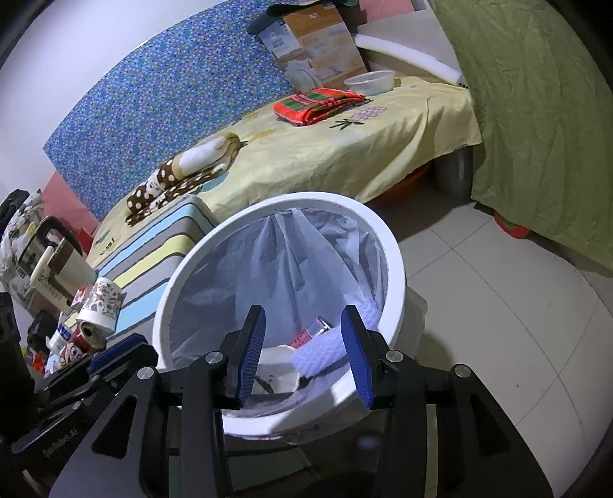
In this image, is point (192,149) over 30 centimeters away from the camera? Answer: yes
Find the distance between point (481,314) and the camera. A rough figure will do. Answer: Somewhere near 51 centimeters.
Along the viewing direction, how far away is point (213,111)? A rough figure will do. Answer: Approximately 115 centimeters.
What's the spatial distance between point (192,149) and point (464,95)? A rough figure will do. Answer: The distance is about 89 centimeters.
